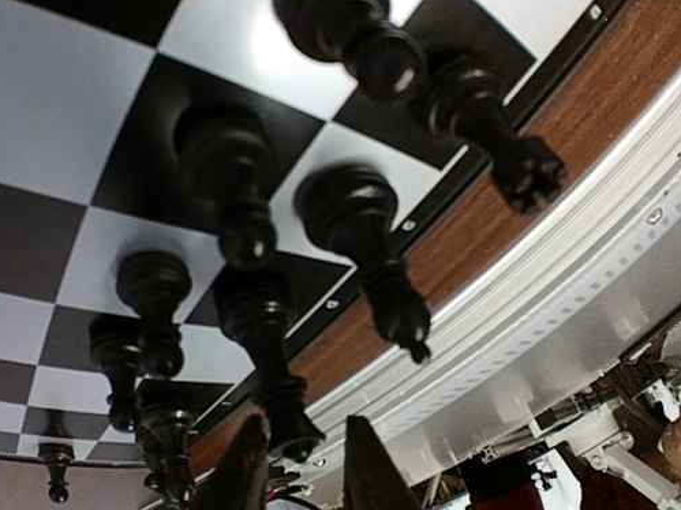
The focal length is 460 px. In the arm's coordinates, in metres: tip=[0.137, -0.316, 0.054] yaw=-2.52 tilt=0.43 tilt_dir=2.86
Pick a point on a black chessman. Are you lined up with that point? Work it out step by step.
Black chessman: pixel (347, 203)
Where the gripper would land: (271, 315)
Error right in the image ≈ 0.015 m
Error up in the image ≈ 0.045 m
Image right, in the arm's axes = (cos(yaw), sin(yaw)) = (cos(-2.52), sin(-2.52)) = (-0.813, -0.582)
Image up, in the arm's axes = (-sin(yaw), cos(yaw)) = (0.582, -0.813)
Move = error right * image right + error up * image up = 0.015 * (-0.813, -0.582) + 0.045 * (0.582, -0.813) = (0.014, -0.045) m
New position = tip + move = (0.137, -0.316) + (0.014, -0.045) = (0.151, -0.361) m
Distance to move = sqrt(0.014^2 + (-0.045)^2) = 0.047 m
Lined up (within 0.02 m)? 0.047 >= 0.02, so no
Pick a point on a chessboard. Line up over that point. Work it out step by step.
Chessboard: pixel (49, 3)
Where the gripper would land: (271, 315)
Error right in the image ≈ -0.027 m
Error up in the image ≈ 0.087 m
Image right, in the arm's axes = (cos(yaw), sin(yaw)) = (cos(-2.52), sin(-2.52)) = (-0.813, -0.582)
Image up, in the arm's axes = (-sin(yaw), cos(yaw)) = (0.582, -0.813)
Move = error right * image right + error up * image up = -0.027 * (-0.813, -0.582) + 0.087 * (0.582, -0.813) = (0.073, -0.055) m
New position = tip + move = (0.137, -0.316) + (0.073, -0.055) = (0.210, -0.371) m
Distance to move = sqrt(0.073^2 + (-0.055)^2) = 0.091 m
Lined up before moving (within 0.02 m)? 0.091 >= 0.02, so no
